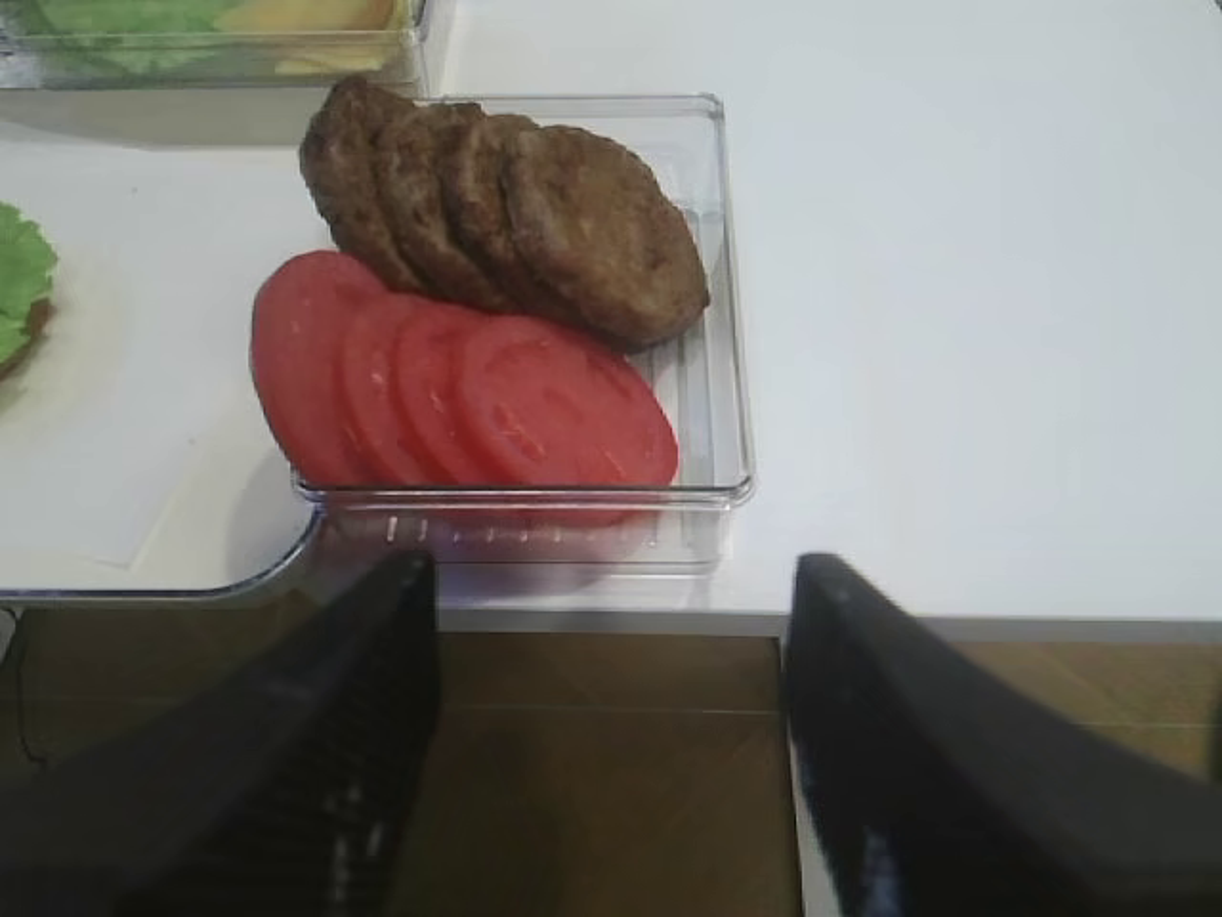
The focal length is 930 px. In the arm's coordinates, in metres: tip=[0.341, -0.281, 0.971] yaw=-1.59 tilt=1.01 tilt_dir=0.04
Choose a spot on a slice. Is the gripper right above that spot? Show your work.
Slice: at (308, 300)
Going straight down, the gripper lands at: (660, 867)
Offset right in the picture ≈ -0.098 m
Offset up in the picture ≈ 0.140 m
Picture right, in the arm's axes = (cos(yaw), sin(yaw)) = (cos(-1.59), sin(-1.59)) = (-0.019, -1.000)
Picture up, in the arm's axes = (-sin(yaw), cos(yaw)) = (1.000, -0.019)
Move = offset right × picture right + offset up × picture up = -0.098 × (-0.019, -1.000) + 0.140 × (1.000, -0.019) = (0.142, 0.095) m
Goal = tip + move = (0.341, -0.281) + (0.142, 0.095) = (0.483, -0.186) m
Distance to move = √(0.142² + 0.095²) = 0.171 m
Lined up (within 0.02 m)? 0.171 ≥ 0.02, so no
